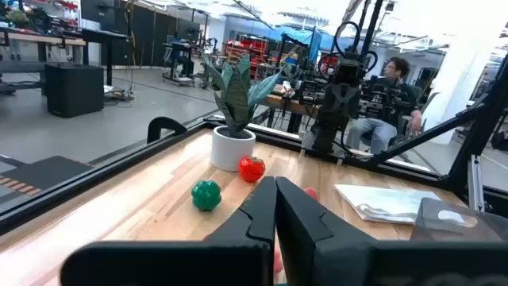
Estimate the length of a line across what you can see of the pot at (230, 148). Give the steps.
Actual size ≈ 8.9 cm
Opposite edges: (212, 145), (252, 153)
Apparent size = √((252 - 212)² + (153 - 145)²) = 41 px
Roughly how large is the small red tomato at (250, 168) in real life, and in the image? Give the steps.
Actual size ≈ 5.3 cm
Opposite edges: (238, 168), (264, 168)
Apparent size = 264 - 238 = 26 px
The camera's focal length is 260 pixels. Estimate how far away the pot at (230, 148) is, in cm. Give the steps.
Depth = focal length × actual size / apparent size = 260 × 8.9 / 41 = 56.4 cm
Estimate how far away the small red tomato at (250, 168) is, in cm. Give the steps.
Depth = focal length × actual size / apparent size = 260 × 5.3 / 26 = 53.0 cm
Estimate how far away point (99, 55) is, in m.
4.423
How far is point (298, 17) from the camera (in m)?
4.432
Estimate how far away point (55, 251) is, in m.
0.286
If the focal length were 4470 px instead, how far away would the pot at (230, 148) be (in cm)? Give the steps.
Depth = focal length × actual size / apparent size = 4470 × 8.9 / 41 = 970.3 cm
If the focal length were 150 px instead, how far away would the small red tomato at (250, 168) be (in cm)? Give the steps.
Depth = focal length × actual size / apparent size = 150 × 5.3 / 26 = 30.6 cm
